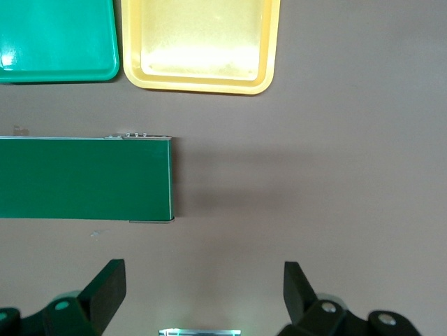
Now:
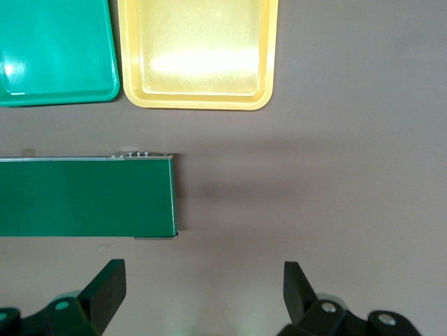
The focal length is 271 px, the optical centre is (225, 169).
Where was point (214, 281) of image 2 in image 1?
[208, 270]
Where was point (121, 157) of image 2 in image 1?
[119, 137]
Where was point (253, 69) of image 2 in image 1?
[253, 55]
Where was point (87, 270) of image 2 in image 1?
[78, 256]
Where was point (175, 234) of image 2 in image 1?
[171, 218]
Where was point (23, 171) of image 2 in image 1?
[16, 149]
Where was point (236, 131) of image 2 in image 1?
[235, 116]
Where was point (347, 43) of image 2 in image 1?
[348, 31]
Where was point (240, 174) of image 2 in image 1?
[238, 160]
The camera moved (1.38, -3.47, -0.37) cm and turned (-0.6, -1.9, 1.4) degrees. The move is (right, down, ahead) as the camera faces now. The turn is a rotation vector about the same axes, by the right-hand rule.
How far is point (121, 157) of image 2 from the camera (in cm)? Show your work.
Match in image 1: (119, 137)
Lens distortion: small
Without the rotation = (119, 137) rotated by (0.6, 1.9, -1.4) degrees = (128, 137)
Disparity in y = 137 − 157 = -20 px
Pixels from centre = 137 − 169 = -32 px
Depth = (focal length × move down − pixels from centre × move ahead) ÷ disparity = (271 × (-3.47) − (-32) × (-0.37)) ÷ (-20) = (-940.37 − 11.84) ÷ (-20) = -952.21 ÷ (-20) = 47.6 cm
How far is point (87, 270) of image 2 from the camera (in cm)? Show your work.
Match in image 1: (78, 256)
Lens distortion: small
Without the rotation = (78, 256) rotated by (0.6, 1.9, -1.4) degrees = (92, 255)
Disparity in y = 255 − 270 = -15 px
Pixels from centre = 255 − 169 = 86 px
Depth = (focal length × move down − pixels from centre × move ahead) ÷ disparity = (271 × (-3.47) − 86 × (-0.37)) ÷ (-15) = (-940.37 − (-31.82)) ÷ (-15) = -908.55 ÷ (-15) = 60.6 cm
